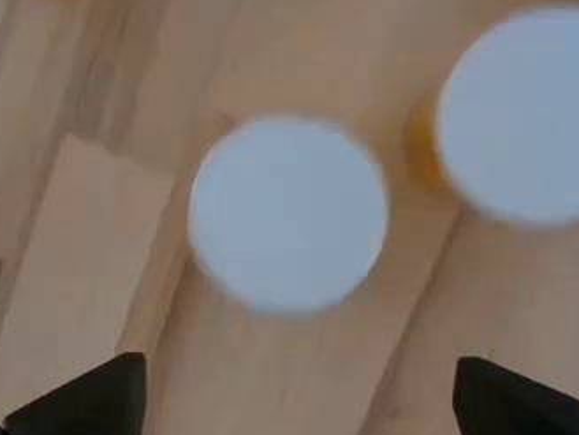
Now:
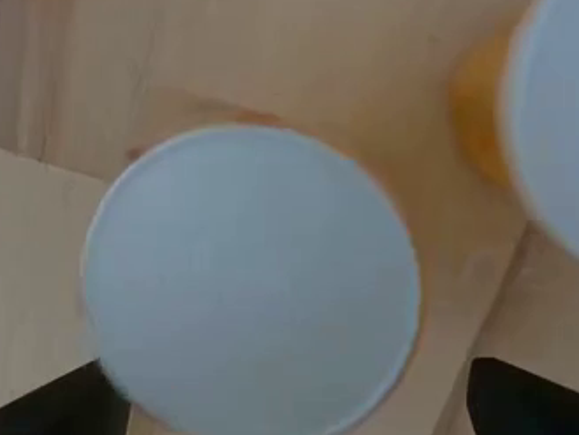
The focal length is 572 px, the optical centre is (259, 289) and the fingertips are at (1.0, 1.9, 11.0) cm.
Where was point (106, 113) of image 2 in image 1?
[167, 122]
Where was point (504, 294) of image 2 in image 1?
[435, 276]
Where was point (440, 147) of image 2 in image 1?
[400, 166]
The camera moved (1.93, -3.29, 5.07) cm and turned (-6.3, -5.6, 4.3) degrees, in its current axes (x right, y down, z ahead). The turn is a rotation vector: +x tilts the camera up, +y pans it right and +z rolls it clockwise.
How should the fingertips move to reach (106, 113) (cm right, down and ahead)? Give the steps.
In image 1: (167, 122)
Lens distortion: small
With the camera's turn undone = (167, 122) rotated by (6.3, 5.6, -4.3) degrees = (206, 59)
Disparity in x = 206 - 106 = 100 px
Pixels from centre = 206 - 259 = -53 px
Depth = (focal length * move right - pixels from centre * move ahead) / disparity = (572 * 1.93 - (-53) * 5.07) / 100 = (1103.96 - (-268.71)) / 100 = 1372.67 / 100 = 13.7 cm
Right of the camera = (x - centre x) * depth / focal length = (106 - 259) * 13.7 / 572 = -3.7 cm
Down from the camera = (y - centre y) * depth / focal length = (113 - 289) * 13.7 / 572 = -4.2 cm
Offset = (right, down, depth) - fingertips = (-3.7, -4.2, 13.7) - (1.0, 1.9, 11.0) = (-4.7, -6.1, 2.7) cm
Would the fingertips close on that exact spot? no
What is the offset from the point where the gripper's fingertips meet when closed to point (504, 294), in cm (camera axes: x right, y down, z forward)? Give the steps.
In image 1: (435, 276)
Lens distortion: small
With the camera's turn undone = (435, 276) rotated by (6.3, 5.6, -4.3) degrees = (496, 195)
Disparity in y = 195 - 294 = -99 px
Pixels from centre = 195 - 289 = -94 px
Depth = (focal length * move down - pixels from centre * move ahead) / disparity = (572 * (-3.29) - (-94) * 5.07) / (-99) = (-1881.88 - (-476.58)) / (-99) = -1405.3 / (-99) = 14.2 cm
Right of the camera = (x - centre x) * depth / focal length = (504 - 259) * 14.2 / 572 = 6.1 cm
Down from the camera = (y - centre y) * depth / focal length = (294 - 289) * 14.2 / 572 = 0.1 cm
Offset = (right, down, depth) - fingertips = (6.1, 0.1, 14.2) - (1.0, 1.9, 11.0) = (5.1, -1.8, 3.2) cm
Would the fingertips close on that exact spot? no
